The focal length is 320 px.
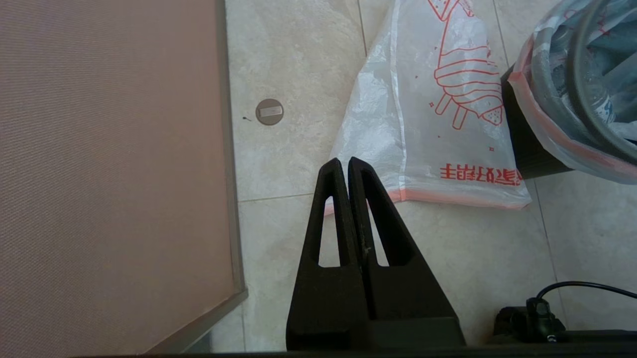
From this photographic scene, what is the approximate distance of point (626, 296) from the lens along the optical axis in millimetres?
620

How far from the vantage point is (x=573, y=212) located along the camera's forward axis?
0.643 m

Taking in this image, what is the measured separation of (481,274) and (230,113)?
0.600 m

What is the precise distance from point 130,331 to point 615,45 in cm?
75.5

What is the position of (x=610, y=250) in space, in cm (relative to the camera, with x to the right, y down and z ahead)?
(58.1, 13.6, 63.1)

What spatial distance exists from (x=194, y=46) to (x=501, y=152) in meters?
0.522

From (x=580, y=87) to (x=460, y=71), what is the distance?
176mm

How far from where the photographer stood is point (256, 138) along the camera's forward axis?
683 millimetres

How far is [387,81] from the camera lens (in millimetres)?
587

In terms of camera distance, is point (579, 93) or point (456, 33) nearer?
point (579, 93)

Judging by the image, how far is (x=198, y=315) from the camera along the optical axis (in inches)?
17.38

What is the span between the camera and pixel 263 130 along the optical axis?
2.254 ft

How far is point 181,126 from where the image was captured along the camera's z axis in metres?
0.451

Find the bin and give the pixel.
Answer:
[522,138]

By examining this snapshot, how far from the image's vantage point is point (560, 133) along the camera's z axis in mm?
403

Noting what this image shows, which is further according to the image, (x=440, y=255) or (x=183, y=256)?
(x=440, y=255)

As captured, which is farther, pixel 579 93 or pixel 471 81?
pixel 471 81

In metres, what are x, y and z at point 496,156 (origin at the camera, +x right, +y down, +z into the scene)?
(0.286, -0.040, 0.511)
